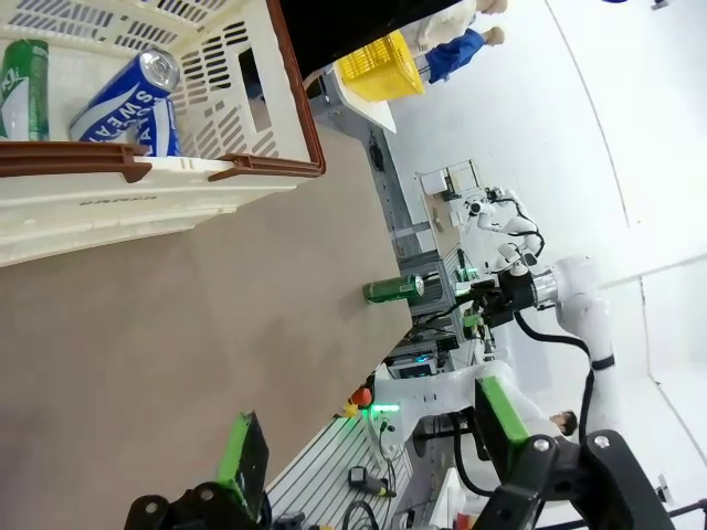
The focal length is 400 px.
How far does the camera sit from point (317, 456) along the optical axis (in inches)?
32.82

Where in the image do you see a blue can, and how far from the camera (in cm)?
(120, 99), 30.6 cm

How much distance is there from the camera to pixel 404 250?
157.11 inches

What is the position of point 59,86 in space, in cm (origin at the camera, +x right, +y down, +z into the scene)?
(-31.0, -20.2, 31.9)

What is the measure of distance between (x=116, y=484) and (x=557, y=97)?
176.09 inches

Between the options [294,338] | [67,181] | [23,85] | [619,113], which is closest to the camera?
[67,181]

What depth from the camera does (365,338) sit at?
932 millimetres

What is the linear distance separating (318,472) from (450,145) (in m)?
3.910

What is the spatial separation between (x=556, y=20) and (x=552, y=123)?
1181mm

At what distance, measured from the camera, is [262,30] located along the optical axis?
15.26 inches

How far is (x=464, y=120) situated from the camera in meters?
3.929

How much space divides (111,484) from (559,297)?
878 mm

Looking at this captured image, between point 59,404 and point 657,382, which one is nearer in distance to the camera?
point 59,404

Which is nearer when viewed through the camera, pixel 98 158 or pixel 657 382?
pixel 98 158

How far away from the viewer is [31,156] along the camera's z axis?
129 mm

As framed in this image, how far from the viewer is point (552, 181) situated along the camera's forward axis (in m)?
3.734

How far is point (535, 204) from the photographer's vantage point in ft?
12.703

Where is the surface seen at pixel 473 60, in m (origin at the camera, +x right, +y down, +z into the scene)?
(1.355, -2.278, 3.718)
